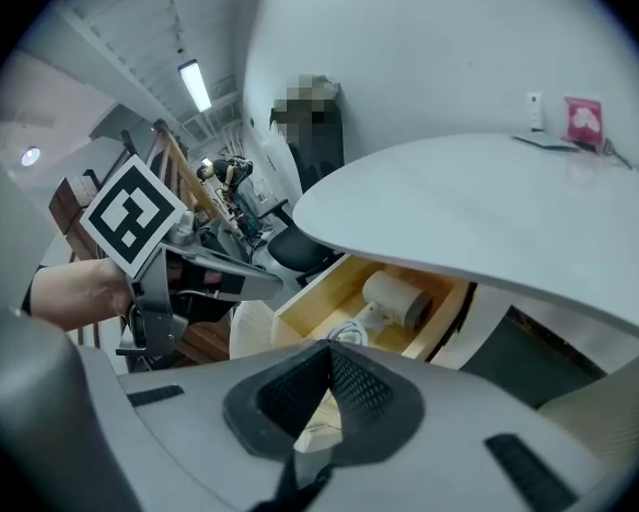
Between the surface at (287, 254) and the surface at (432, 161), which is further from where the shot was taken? The surface at (287, 254)
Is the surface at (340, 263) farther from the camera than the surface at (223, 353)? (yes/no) No
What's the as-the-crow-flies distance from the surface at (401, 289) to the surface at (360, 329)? 10.8 cm
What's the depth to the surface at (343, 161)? 75.9 cm
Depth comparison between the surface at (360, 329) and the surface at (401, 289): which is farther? The surface at (401, 289)
